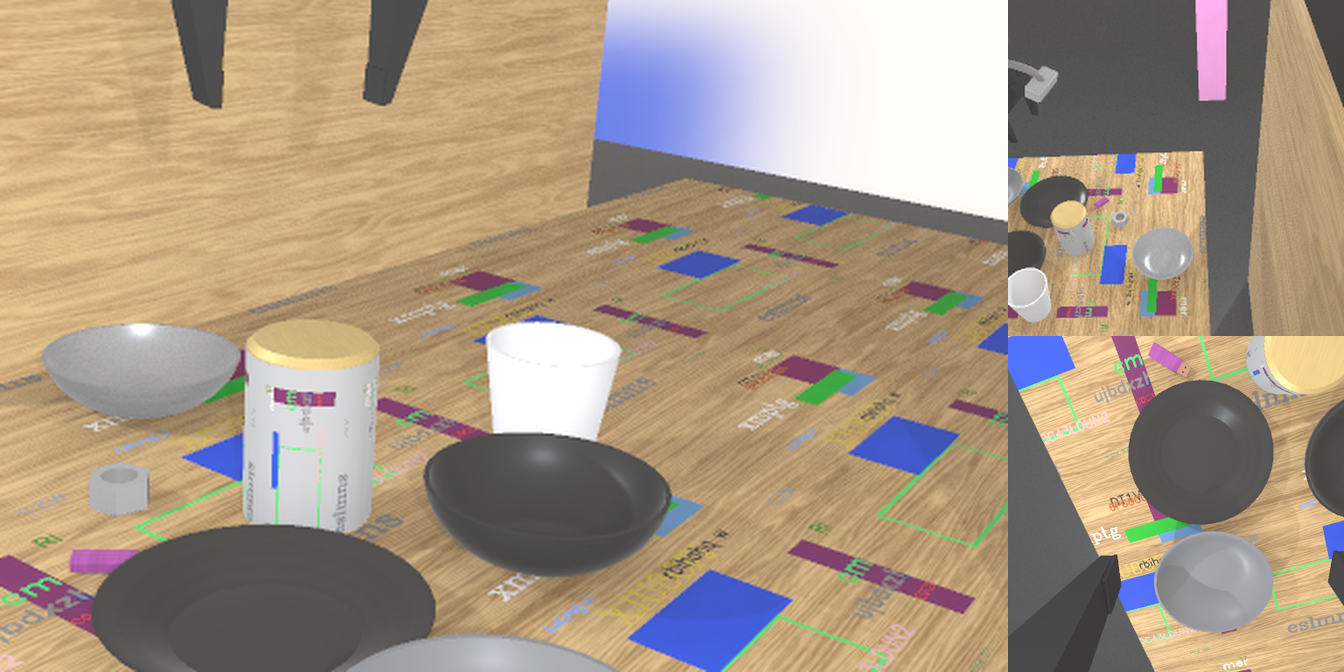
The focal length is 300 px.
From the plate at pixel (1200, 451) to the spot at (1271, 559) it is 174 mm.
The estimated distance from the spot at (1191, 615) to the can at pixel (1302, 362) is 331 mm.
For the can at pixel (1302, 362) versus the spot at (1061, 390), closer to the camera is the can at pixel (1302, 362).
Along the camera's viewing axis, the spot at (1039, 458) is 1081 mm out.
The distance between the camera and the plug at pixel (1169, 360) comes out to 323 mm.
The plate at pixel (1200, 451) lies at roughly 357 mm from the camera.
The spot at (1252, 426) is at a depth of 332 mm.
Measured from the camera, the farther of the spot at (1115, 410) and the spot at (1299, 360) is the spot at (1115, 410).
